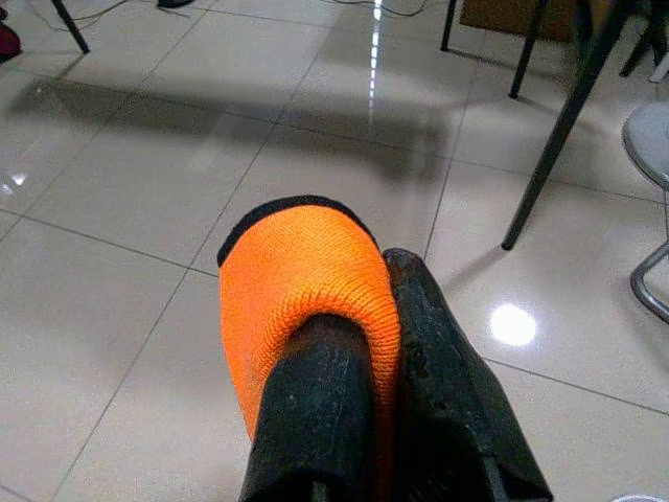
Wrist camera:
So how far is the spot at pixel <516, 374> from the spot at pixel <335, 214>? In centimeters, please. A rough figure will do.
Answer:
Around 87 centimeters.
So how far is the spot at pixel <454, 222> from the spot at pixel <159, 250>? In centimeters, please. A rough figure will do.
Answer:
Around 73 centimeters.
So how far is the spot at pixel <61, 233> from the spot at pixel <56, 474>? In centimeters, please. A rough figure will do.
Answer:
Around 59 centimeters.
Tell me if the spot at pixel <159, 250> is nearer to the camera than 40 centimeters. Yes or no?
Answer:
No.
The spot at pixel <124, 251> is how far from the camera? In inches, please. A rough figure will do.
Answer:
Its depth is about 41 inches.
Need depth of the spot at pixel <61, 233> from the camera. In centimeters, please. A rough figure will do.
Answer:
111 centimeters or so.
